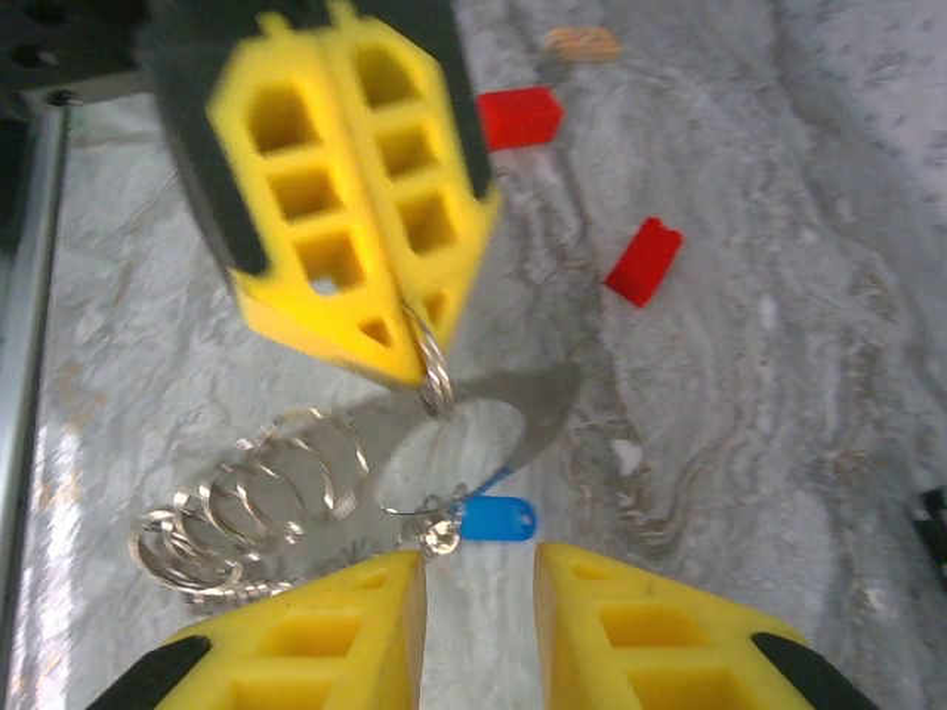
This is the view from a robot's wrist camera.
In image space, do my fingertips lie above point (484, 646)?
yes
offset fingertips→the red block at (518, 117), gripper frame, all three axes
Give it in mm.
31 mm to the right / 50 mm up / 374 mm forward
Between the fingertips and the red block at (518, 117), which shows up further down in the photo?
the fingertips
